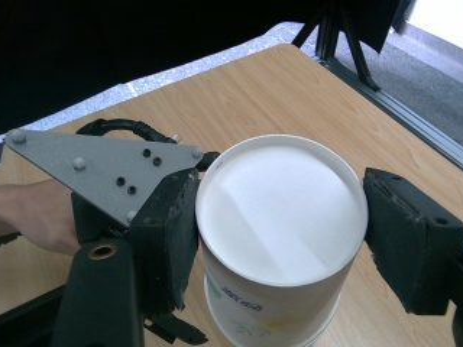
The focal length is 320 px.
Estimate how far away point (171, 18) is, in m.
1.265
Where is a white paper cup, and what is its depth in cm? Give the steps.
Position in the image: (281, 210)
Opposite edges: (203, 240), (362, 240)
Apparent size = 362 - 203 = 159 px
Real size ≈ 4.3 cm
Depth = focal length × real size / apparent size = 320 × 4.3 / 159 = 8.7 cm
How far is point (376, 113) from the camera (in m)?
0.511
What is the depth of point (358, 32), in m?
1.473
